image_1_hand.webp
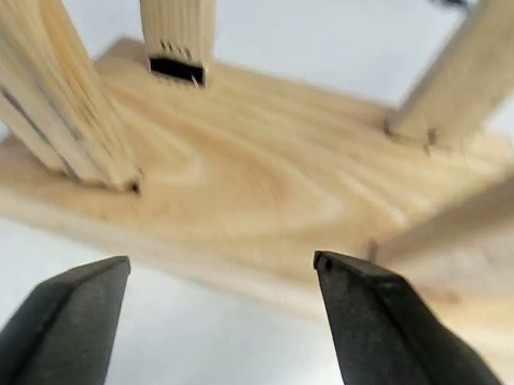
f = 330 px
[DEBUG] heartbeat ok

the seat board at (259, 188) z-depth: 15.7 cm
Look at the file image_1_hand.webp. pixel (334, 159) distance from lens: 17.7 cm
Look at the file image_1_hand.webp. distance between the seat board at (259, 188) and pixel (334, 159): 4.7 cm
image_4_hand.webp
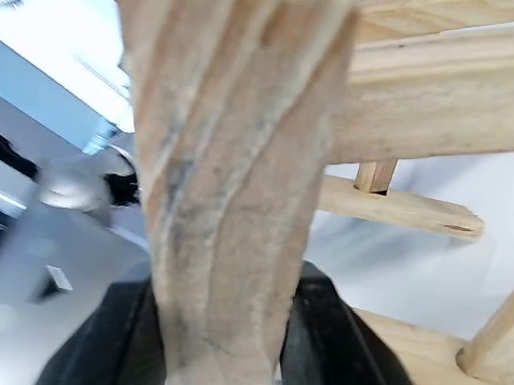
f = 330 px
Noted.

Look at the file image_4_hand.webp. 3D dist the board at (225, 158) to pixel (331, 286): 3.7 cm
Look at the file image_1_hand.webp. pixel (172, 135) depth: 17.1 cm
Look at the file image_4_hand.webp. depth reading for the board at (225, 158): 6.0 cm
